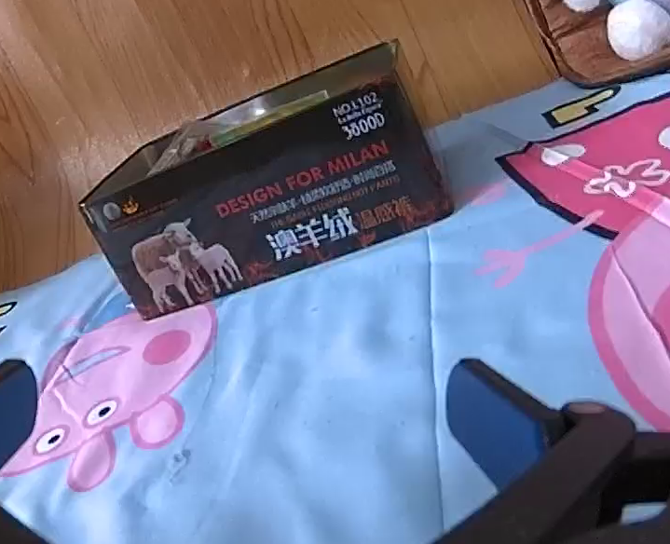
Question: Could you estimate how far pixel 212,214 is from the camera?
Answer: 14.8 inches

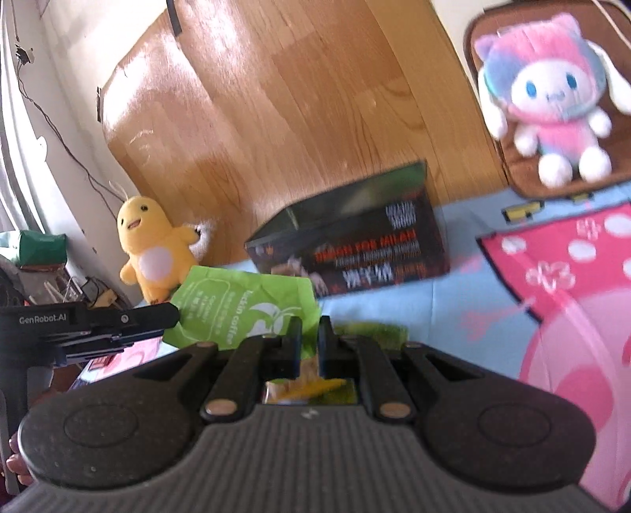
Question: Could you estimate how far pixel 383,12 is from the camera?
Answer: 11.8 inches

